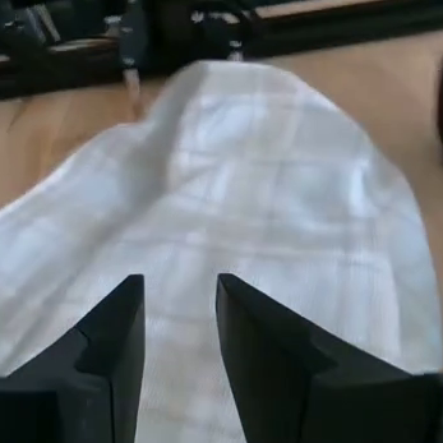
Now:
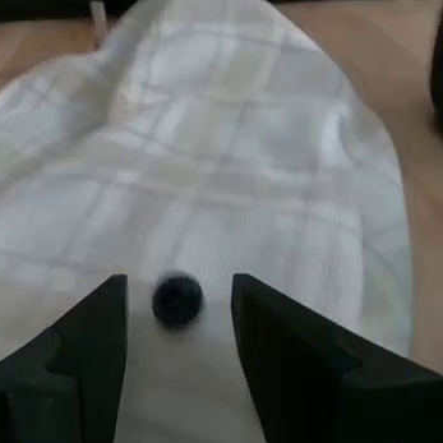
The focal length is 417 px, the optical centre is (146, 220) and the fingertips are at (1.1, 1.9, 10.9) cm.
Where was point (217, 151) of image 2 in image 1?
[264, 208]
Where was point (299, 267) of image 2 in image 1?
[346, 306]
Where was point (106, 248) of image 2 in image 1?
[190, 299]
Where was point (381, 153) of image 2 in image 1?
[401, 197]
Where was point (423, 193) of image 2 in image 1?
[441, 228]
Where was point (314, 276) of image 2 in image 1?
[359, 313]
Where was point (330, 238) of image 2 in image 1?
[368, 279]
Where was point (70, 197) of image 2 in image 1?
[151, 258]
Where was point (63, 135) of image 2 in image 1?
[125, 200]
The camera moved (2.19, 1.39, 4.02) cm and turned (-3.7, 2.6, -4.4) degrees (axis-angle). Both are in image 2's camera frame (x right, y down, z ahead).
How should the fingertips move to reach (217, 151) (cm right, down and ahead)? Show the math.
Same point in image 1: (264, 208)
Lens distortion: small
With the camera's turn undone = (264, 208) rotated by (3.7, -2.6, 4.4) degrees = (246, 190)
Parallax in y = 190 - 151 = 39 px
Pixels from centre = 190 - 220 = -30 px
Depth = (focal length * move down - pixels from centre * move ahead) / parallax = (417 * 1.39 - (-30) * 4.02) / 39 = (579.63 - (-120.6)) / 39 = 700.23 / 39 = 18.0 cm
Right of the camera = (x - centre x) * depth / focal length = (217 - 146) * 18.0 / 417 = 3.1 cm
Down from the camera = (y - centre y) * depth / focal length = (151 - 220) * 18.0 / 417 = -3.0 cm
From the fingertips = (right, down, depth) - fingertips = (3.1, -3.0, 18.0) - (1.1, 1.9, 10.9) = (2.0, -4.9, 7.1) cm
Between the fingers? no
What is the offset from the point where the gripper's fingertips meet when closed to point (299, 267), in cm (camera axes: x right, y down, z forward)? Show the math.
Same point in image 1: (346, 306)
Lens distortion: small
With the camera's turn undone = (346, 306) rotated by (3.7, -2.6, 4.4) degrees = (315, 291)
Parallax in y = 291 - 267 = 24 px
Pixels from centre = 291 - 220 = 71 px
Depth = (focal length * move down - pixels from centre * move ahead) / parallax = (417 * 1.39 - 71 * 4.02) / 24 = (579.63 - 285.42) / 24 = 294.21 / 24 = 12.3 cm
Right of the camera = (x - centre x) * depth / focal length = (299 - 146) * 12.3 / 417 = 4.5 cm
Down from the camera = (y - centre y) * depth / focal length = (267 - 220) * 12.3 / 417 = 1.4 cm
From the fingertips = (right, down, depth) - fingertips = (4.5, 1.4, 12.3) - (1.1, 1.9, 10.9) = (3.4, -0.5, 1.4) cm
Between the fingers? maybe
